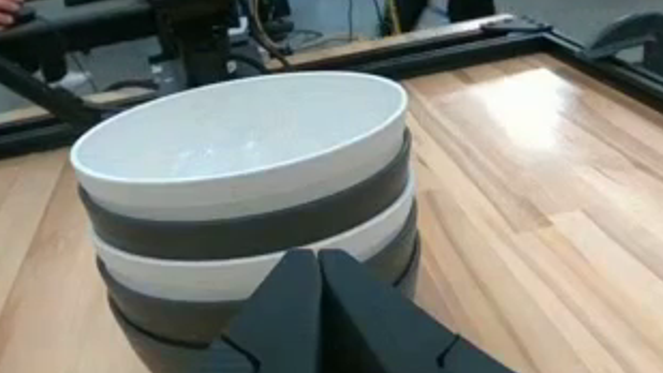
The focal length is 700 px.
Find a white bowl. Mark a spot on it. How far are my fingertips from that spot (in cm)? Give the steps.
Where the fingertips would meet: pixel (326, 275), depth ≈ 10.9 cm
White bowl: pixel (243, 148), depth ≈ 37.2 cm
Ahead = object depth - fingertip depth = 37.2 - 10.9 = 26.3 cm
Right of the fingertips ≈ -1.9 cm
Down from the fingertips ≈ -2.3 cm
Distance = sqrt(ahead^2 + right^2 + down^2) = sqrt(26.3^2 + (-1.9)^2 + (-2.3)^2) = 26.5 cm
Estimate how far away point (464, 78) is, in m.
0.771
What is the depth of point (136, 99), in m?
0.836
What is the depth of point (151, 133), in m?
0.355
